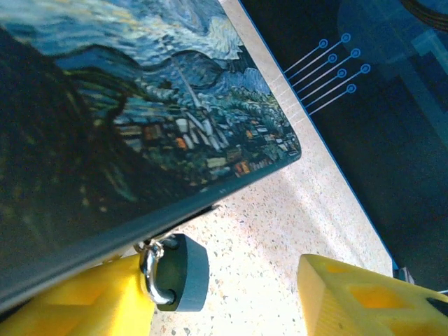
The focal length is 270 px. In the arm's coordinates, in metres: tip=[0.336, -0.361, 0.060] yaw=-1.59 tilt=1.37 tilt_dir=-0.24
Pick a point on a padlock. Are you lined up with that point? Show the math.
Padlock: at (182, 270)
Spot straight below the gripper: (146, 301)
Offset right in the image: about -0.015 m, after correcting for the viewing angle (in raw pixels, the point is right of the landing spot)
Offset up in the image: about -0.005 m, after correcting for the viewing angle (in raw pixels, the point is above the landing spot)
Image right, in the arm's axes = (cos(yaw), sin(yaw)) = (cos(-1.59), sin(-1.59)) = (-0.019, -1.000)
Image up, in the arm's axes = (-sin(yaw), cos(yaw)) = (1.000, -0.019)
Move = offset right * image right + offset up * image up = -0.015 * (-0.019, -1.000) + (-0.005) * (1.000, -0.019) = (-0.005, 0.015) m
Goal = tip + move = (0.336, -0.361) + (-0.005, 0.015) = (0.331, -0.346) m
Length of the move = sqrt((-0.005)^2 + 0.015^2) = 0.016 m
Lined up (within 0.02 m)? 0.016 < 0.02, so yes
